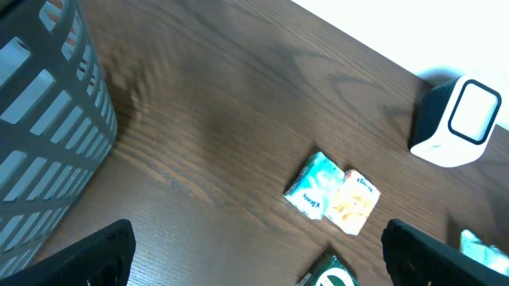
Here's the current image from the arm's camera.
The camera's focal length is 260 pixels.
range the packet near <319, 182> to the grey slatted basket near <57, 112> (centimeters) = 27.8
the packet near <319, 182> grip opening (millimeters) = 48
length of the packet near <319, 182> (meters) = 0.076
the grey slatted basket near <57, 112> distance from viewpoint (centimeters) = 18.4
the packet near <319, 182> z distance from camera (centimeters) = 33.3
